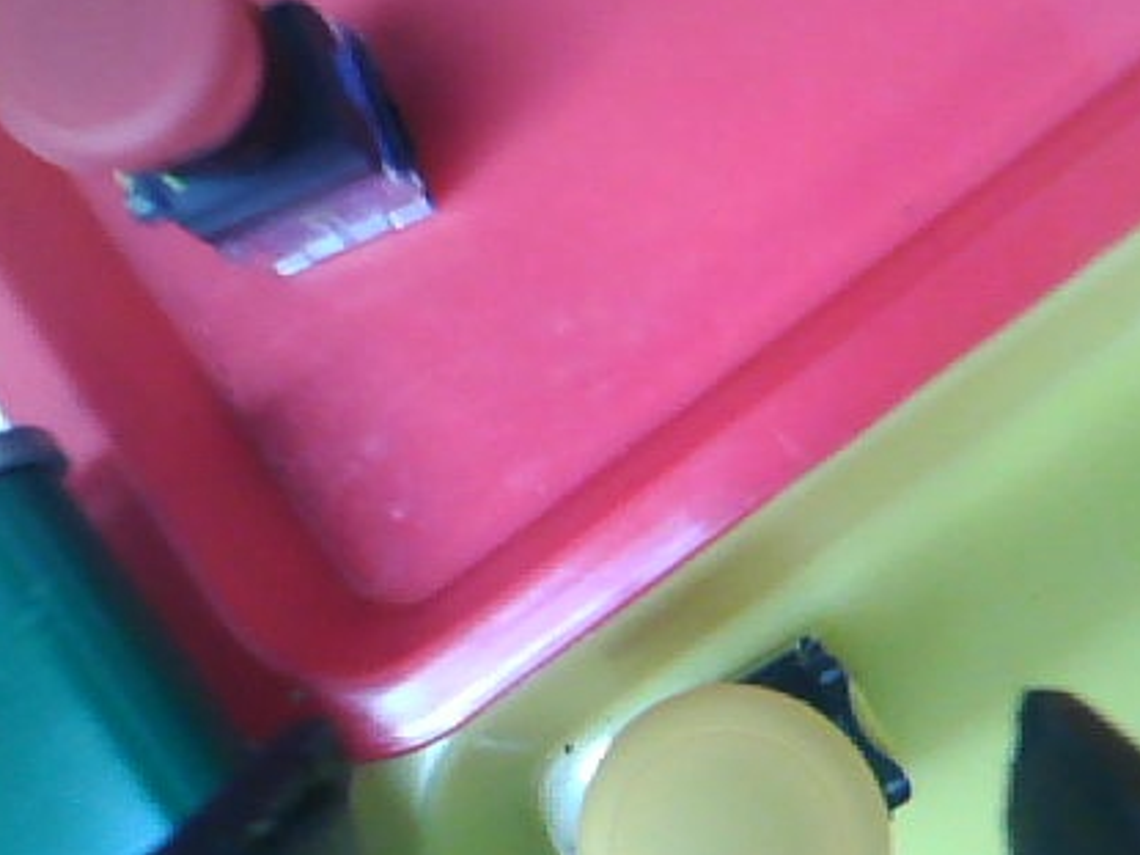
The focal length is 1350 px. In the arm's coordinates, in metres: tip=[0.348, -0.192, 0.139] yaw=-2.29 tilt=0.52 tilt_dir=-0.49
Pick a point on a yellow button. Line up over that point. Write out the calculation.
Yellow button: at (737, 831)
Going straight down, the gripper lands at: (748, 762)
Offset right in the picture ≈ -0.002 m
Offset up in the picture ≈ -0.008 m
Picture right, in the arm's axes = (cos(yaw), sin(yaw)) = (cos(-2.29), sin(-2.29)) = (-0.659, -0.752)
Picture up, in the arm's axes = (-sin(yaw), cos(yaw)) = (0.752, -0.659)
Move = offset right × picture right + offset up × picture up = -0.002 × (-0.659, -0.752) + (-0.008) × (0.752, -0.659) = (-0.005, 0.007) m
New position = tip + move = (0.348, -0.192) + (-0.005, 0.007) = (0.343, -0.185) m
Length of the move = √((-0.005)² + 0.007²) = 0.009 m
Lined up before moving (within 0.02 m)? 0.009 < 0.02, so yes
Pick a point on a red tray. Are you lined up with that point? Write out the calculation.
Red tray: at (778, 100)
Going straight down, the gripper lands at: (748, 762)
Offset right in the picture ≈ 0.004 m
Offset up in the picture ≈ 0.110 m
Picture right, in the arm's axes = (cos(yaw), sin(yaw)) = (cos(-2.29), sin(-2.29)) = (-0.659, -0.752)
Picture up, in the arm's axes = (-sin(yaw), cos(yaw)) = (0.752, -0.659)
Move = offset right × picture right + offset up × picture up = 0.004 × (-0.659, -0.752) + 0.110 × (0.752, -0.659) = (0.080, -0.075) m
New position = tip + move = (0.348, -0.192) + (0.080, -0.075) = (0.428, -0.267) m
Length of the move = √(0.080² + (-0.075)²) = 0.110 m
Lined up (within 0.02 m)? 0.110 ≥ 0.02, so no
